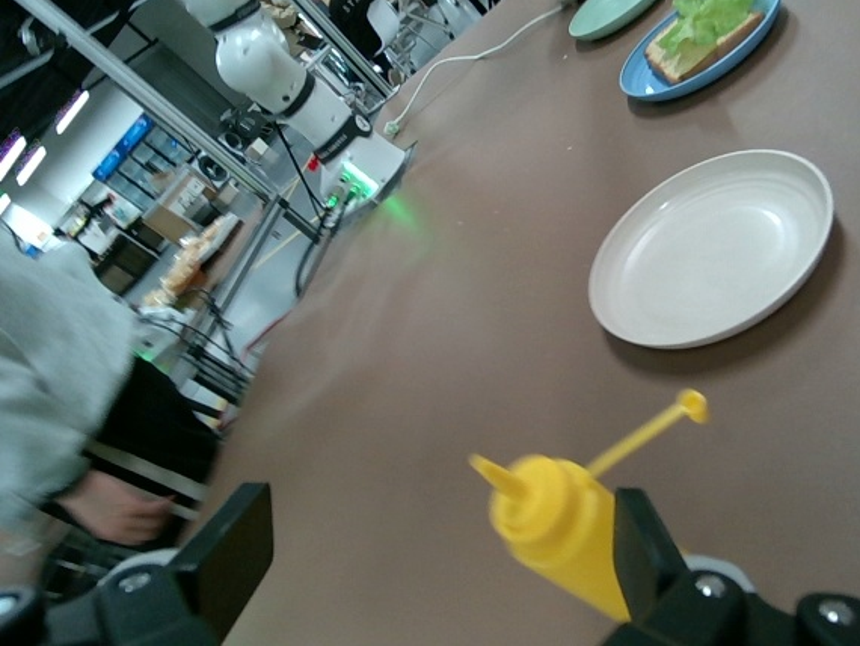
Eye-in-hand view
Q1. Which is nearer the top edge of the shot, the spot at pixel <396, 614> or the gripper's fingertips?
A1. The gripper's fingertips are nearer the top of the shot than the spot at pixel <396, 614>.

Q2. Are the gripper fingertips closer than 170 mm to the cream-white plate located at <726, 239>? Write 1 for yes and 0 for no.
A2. 0

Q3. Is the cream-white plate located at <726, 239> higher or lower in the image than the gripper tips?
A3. In the image, the cream-white plate located at <726, 239> appears higher than the gripper tips.

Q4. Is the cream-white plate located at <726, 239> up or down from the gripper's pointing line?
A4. It's up.

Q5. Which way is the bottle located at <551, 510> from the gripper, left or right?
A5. Pretty sure it's right.

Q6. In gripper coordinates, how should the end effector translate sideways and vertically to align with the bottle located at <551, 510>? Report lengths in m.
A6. Move the gripper 0.037 m to the right and 0.038 m down.

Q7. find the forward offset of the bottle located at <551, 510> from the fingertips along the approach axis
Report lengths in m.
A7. The bottle located at <551, 510> is 0.065 m ahead.

